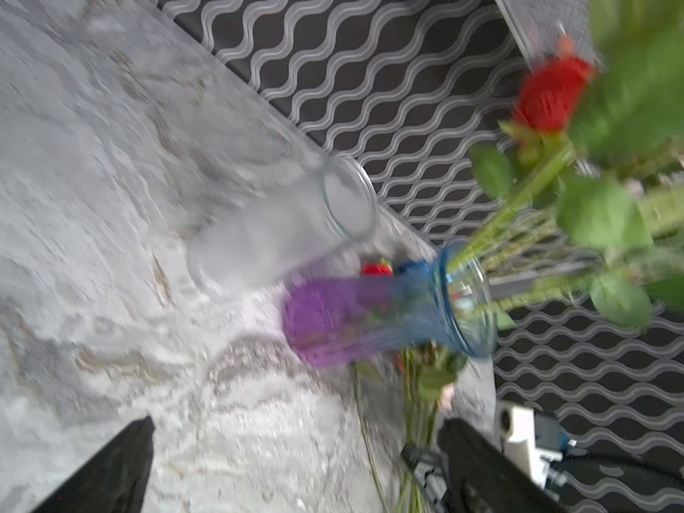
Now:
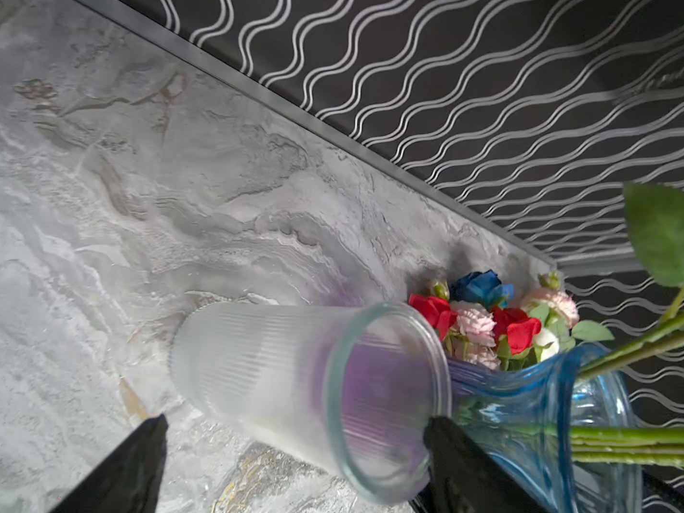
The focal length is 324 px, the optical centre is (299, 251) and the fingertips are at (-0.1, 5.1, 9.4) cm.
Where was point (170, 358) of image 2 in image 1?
[188, 254]
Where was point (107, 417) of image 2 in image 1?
[141, 279]
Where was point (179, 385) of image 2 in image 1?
[192, 274]
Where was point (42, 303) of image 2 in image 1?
[108, 189]
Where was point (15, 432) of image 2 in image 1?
[81, 268]
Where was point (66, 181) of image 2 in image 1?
[133, 119]
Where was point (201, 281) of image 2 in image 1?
[213, 210]
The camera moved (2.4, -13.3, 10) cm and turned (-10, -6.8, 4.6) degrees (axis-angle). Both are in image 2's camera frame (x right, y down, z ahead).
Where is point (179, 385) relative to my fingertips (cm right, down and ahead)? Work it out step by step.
In image 1: (192, 274)
Lens distortion: small
Without the rotation = (192, 274) rotated by (10, 6.8, -4.6) degrees = (233, 224)
Disparity in y = 224 − 385 = -161 px
Pixels from centre = 224 − 251 = -27 px
Depth = (focal length × move down − pixels from centre × move ahead) ÷ disparity = (324 × (-13.3) − (-27) × 10) ÷ (-161) = (-4309.2 − (-270)) ÷ (-161) = -4039.2 ÷ (-161) = 25.1 cm
Right of the camera ≈ -9.4 cm
Down from the camera ≈ 9.7 cm
Offset = (right, down, depth) − fingertips = (-9.4, 9.7, 25.1) − (-0.1, 5.1, 9.4) = (-9.3, 4.6, 15.7) cm
Is that point where the fingertips would close? no
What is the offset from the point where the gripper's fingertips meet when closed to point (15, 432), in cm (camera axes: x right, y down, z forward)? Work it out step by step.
In image 1: (81, 268)
Lens distortion: small
Without the rotation = (81, 268) rotated by (10, 6.8, -4.6) degrees = (132, 227)
Disparity in y = 227 − 432 = -205 px
Pixels from centre = 227 − 251 = -24 px
Depth = (focal length × move down − pixels from centre × move ahead) ÷ disparity = (324 × (-13.3) − (-24) × 10) ÷ (-205) = (-4309.2 − (-240)) ÷ (-205) = -4069.2 ÷ (-205) = 19.8 cm
Right of the camera ≈ -17.4 cm
Down from the camera ≈ 10.3 cm
Offset = (right, down, depth) − fingertips = (-17.4, 10.3, 19.8) − (-0.1, 5.1, 9.4) = (-17.3, 5.2, 10.4) cm
Is that point where the fingertips would close? no
